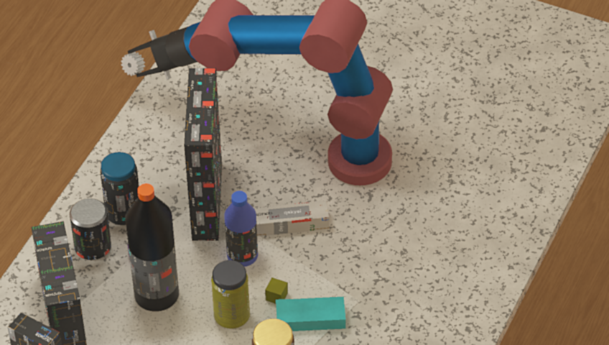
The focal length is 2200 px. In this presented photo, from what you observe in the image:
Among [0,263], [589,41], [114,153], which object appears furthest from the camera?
[0,263]

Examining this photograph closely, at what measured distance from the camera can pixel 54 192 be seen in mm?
5440

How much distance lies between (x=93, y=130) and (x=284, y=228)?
1.308 meters

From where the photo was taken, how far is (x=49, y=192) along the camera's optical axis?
17.848 ft

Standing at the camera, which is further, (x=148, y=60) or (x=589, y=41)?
(x=148, y=60)

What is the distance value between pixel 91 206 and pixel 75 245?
0.301ft

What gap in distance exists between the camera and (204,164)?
4.214m

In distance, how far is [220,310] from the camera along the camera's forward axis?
420.2cm

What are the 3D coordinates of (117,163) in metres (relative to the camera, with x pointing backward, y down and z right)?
(-4.328, -0.018, -0.367)

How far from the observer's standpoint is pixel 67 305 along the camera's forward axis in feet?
13.480

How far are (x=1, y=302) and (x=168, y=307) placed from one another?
0.327 metres

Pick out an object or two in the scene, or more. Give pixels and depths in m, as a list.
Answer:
- bottle (152, 251): 4.135 m
- box (59, 282): 4.129 m

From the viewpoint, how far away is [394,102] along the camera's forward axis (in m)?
4.630

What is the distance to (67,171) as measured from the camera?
215.99 inches

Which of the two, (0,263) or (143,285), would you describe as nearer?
(143,285)

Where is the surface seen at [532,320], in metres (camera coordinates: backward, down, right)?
(-5.160, 0.345, 0.534)

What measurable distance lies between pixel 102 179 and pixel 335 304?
52.4cm

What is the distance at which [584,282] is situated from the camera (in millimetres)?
5231
